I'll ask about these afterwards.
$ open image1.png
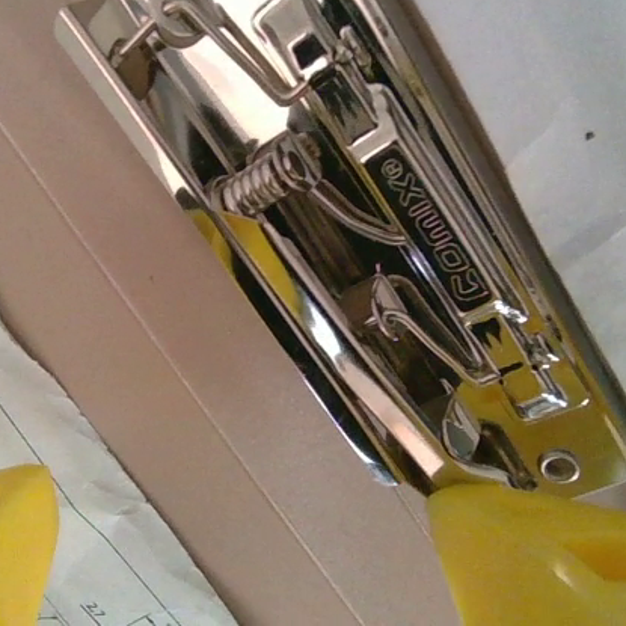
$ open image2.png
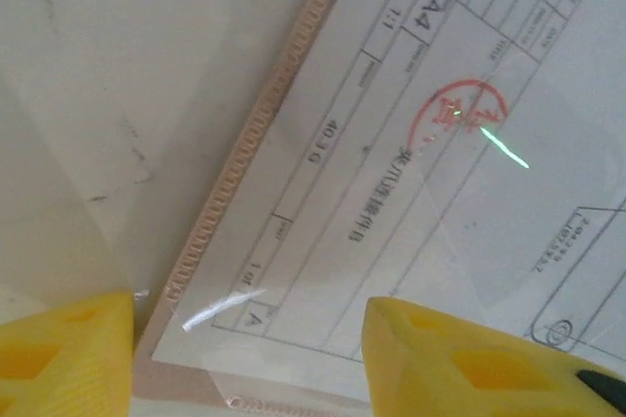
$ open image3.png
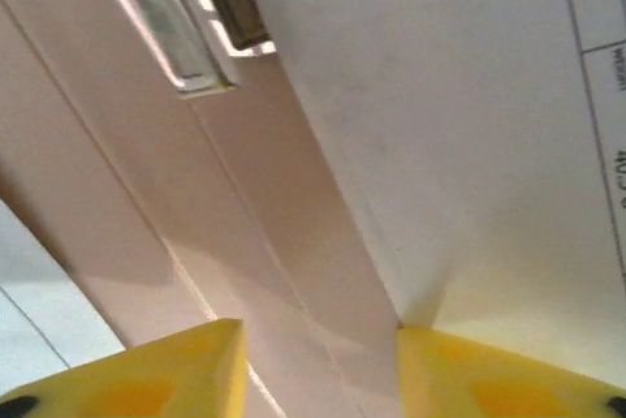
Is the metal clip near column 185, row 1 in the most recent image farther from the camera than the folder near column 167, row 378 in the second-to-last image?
no

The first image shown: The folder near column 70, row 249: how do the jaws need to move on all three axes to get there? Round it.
3 cm left, 4 cm up, 2 cm forward

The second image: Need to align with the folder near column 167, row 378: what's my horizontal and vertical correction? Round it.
2 cm left, 2 cm down

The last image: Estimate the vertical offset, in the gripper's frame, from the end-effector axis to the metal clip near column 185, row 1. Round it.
6 cm up

